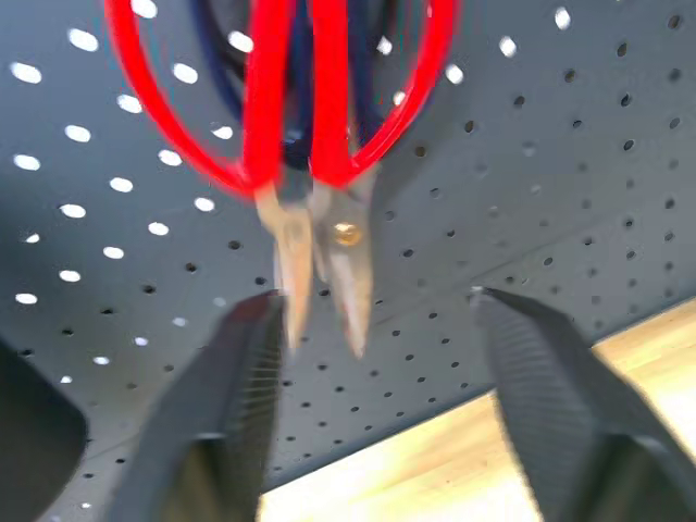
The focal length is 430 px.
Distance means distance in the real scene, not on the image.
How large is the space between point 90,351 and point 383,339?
0.16 m

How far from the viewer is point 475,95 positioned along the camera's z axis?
0.18 meters

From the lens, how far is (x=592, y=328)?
0.29 meters

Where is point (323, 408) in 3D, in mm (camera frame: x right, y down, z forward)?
(-17, 100, 294)

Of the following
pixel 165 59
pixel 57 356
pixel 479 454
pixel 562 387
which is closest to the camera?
pixel 562 387

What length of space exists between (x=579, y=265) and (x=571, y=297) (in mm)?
25

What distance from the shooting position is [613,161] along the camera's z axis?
0.21 metres

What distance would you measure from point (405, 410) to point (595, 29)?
0.818 ft

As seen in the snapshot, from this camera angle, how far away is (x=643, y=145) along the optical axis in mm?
211

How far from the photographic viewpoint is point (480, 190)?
8.29 inches

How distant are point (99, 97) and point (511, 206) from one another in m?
0.19

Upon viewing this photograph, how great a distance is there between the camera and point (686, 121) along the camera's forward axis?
0.21 meters

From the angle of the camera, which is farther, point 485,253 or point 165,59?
point 485,253

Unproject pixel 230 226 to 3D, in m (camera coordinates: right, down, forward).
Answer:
(-0.052, -0.016, 0.190)

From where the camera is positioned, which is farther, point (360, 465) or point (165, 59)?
point (360, 465)

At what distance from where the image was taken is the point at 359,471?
0.979 ft

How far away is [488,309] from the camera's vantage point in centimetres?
9.9

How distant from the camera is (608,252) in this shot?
250mm

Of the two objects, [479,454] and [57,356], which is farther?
[479,454]

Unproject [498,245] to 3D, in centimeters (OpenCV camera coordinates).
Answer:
(8.2, -1.0, 23.3)

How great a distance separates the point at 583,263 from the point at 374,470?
19.2 cm

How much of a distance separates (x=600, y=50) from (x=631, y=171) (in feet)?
0.23

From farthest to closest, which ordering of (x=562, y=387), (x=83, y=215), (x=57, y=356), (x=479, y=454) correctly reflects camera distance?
(x=479, y=454) > (x=57, y=356) > (x=83, y=215) > (x=562, y=387)
